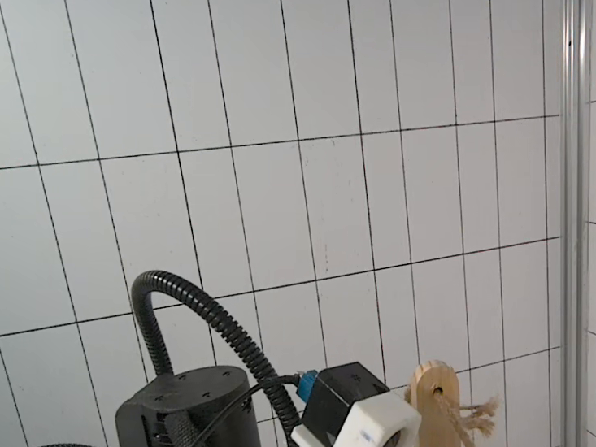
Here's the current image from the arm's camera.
the spot at (166,84) z-depth:
0.689 m.
point-to-point distance the spot at (132,195)–the spot at (166,84):
0.124 m.
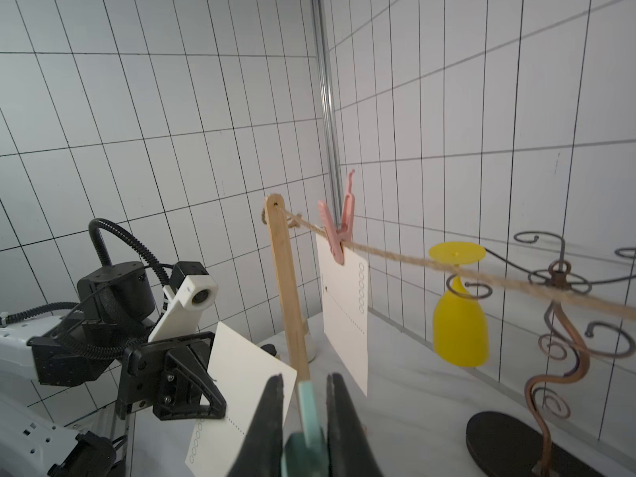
the spot at (382,347) z-depth:
0.748 m.
point-to-point distance the spot at (82,136)–the spot at (382,347):
0.868 m.
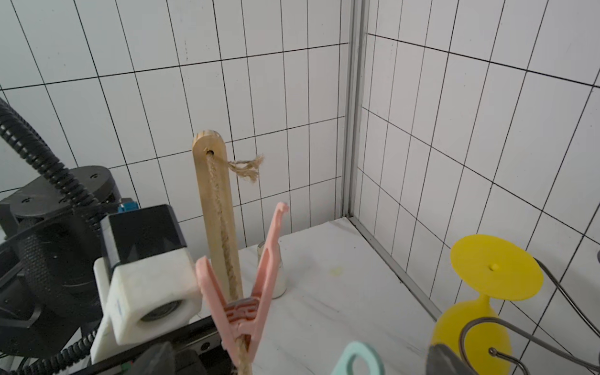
the spot at (587,154) z-depth:
0.378 m.
point-to-point distance the spot at (540,234)–the spot at (190,87):
0.643 m.
